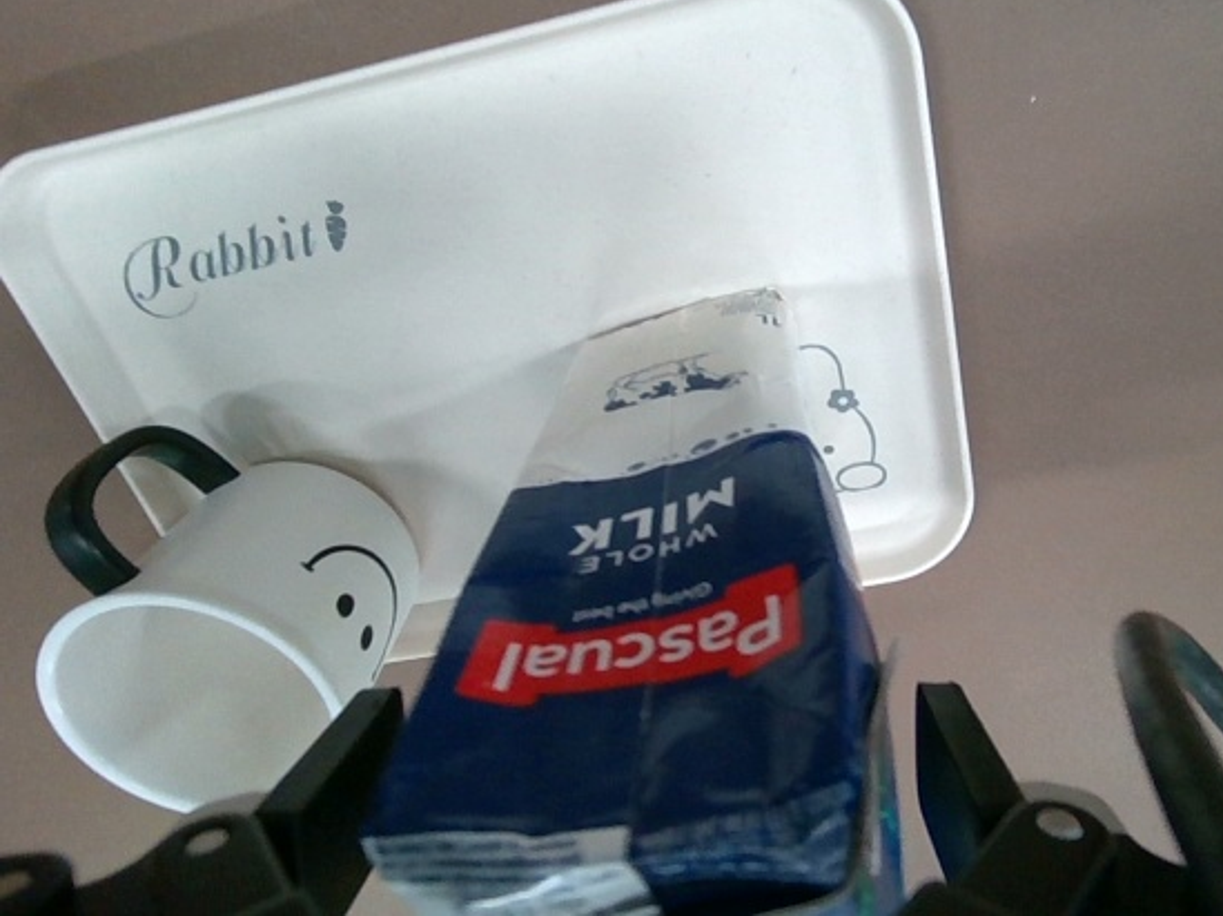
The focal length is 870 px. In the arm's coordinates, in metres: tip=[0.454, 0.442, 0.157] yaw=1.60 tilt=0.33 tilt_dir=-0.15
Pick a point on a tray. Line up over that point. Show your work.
Tray: at (348, 270)
Spot straight below the gripper: (708, 370)
Error right in the picture ~ -0.119 m
Error up in the picture ~ 0.037 m
Picture right, in the arm's axes = (cos(yaw), sin(yaw)) = (cos(1.60), sin(1.60)) = (-0.029, 1.000)
Picture up, in the arm's axes = (-sin(yaw), cos(yaw)) = (-1.000, -0.029)
Move = error right * picture right + error up * picture up = -0.119 * (-0.029, 1.000) + 0.037 * (-1.000, -0.029) = (-0.034, -0.120) m
Goal = tip + move = (0.454, 0.442) + (-0.034, -0.120) = (0.420, 0.322) m
Length of the move = sqrt((-0.034)**2 + (-0.120)**2) = 0.125 m
Lined up to begin with (within 0.02 m)? 0.125 >= 0.02, so no
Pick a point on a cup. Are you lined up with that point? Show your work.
Cup: at (206, 665)
Spot straight below the gripper: (708, 370)
Error right in the picture ~ -0.174 m
Error up in the picture ~ -0.090 m
Picture right, in the arm's axes = (cos(yaw), sin(yaw)) = (cos(1.60), sin(1.60)) = (-0.029, 1.000)
Picture up, in the arm's axes = (-sin(yaw), cos(yaw)) = (-1.000, -0.029)
Move = error right * picture right + error up * picture up = -0.174 * (-0.029, 1.000) + (-0.090) * (-1.000, -0.029) = (0.095, -0.171) m
Goal = tip + move = (0.454, 0.442) + (0.095, -0.171) = (0.549, 0.271) m
Length of the move = sqrt(0.095**2 + (-0.171)**2) = 0.196 m
Lined up (within 0.02 m)? 0.196 >= 0.02, so no
